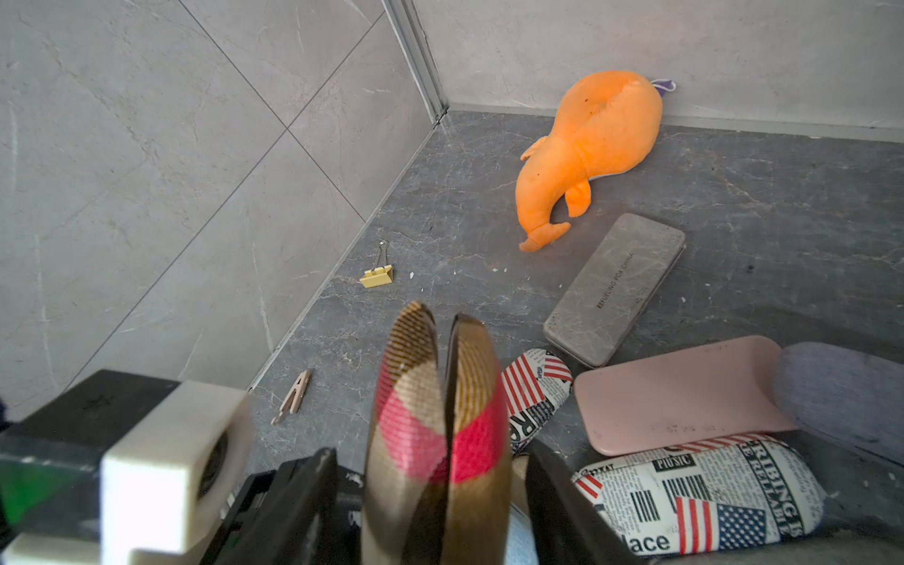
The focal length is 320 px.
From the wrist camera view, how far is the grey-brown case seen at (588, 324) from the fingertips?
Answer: 27.7 centimetres.
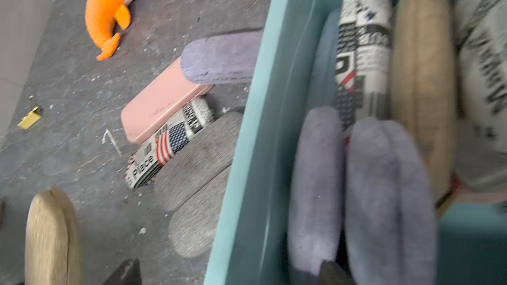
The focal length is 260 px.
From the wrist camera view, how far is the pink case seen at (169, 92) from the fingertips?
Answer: 33.8 centimetres.
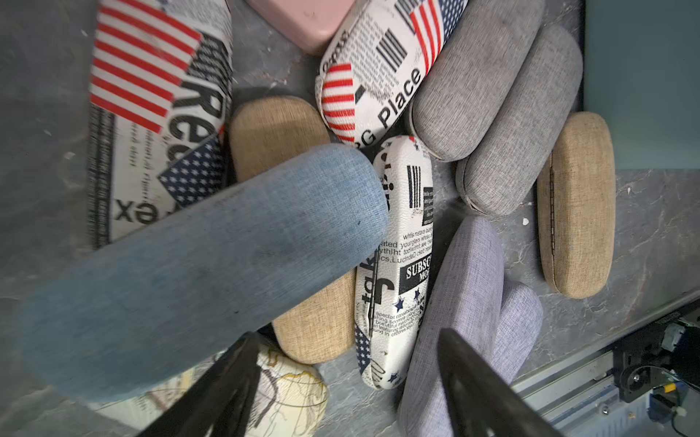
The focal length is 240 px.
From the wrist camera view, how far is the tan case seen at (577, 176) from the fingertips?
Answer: 23.6 centimetres.
